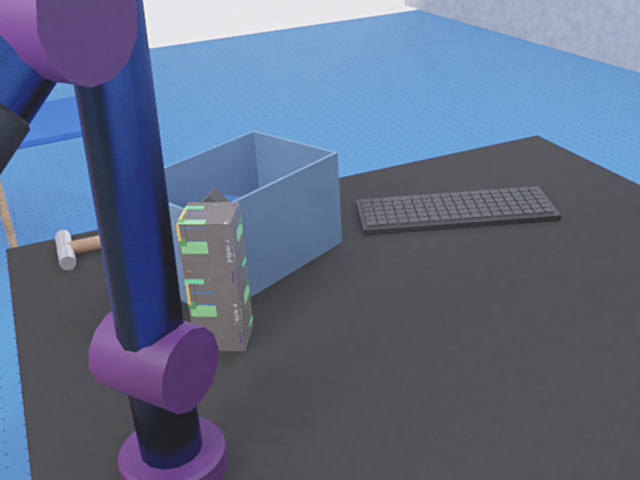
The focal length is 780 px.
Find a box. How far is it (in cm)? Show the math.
Location: (216, 271)
Endpoints: (206, 202), (223, 350)
Apparent size = sqrt((223 - 206)**2 + (350 - 202)**2) = 149 px
Real size ~ 21.3 cm
Distance = focal length * real size / apparent size = 780 * 21.3 / 149 = 111.5 cm
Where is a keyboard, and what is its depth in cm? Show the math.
Location: (455, 210)
Endpoints: (359, 217), (551, 203)
Apparent size = sqrt((551 - 359)**2 + (217 - 203)**2) = 193 px
Real size ~ 35.6 cm
Distance = focal length * real size / apparent size = 780 * 35.6 / 193 = 143.9 cm
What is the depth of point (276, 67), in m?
4.96
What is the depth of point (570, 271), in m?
1.25
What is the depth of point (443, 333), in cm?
111.3
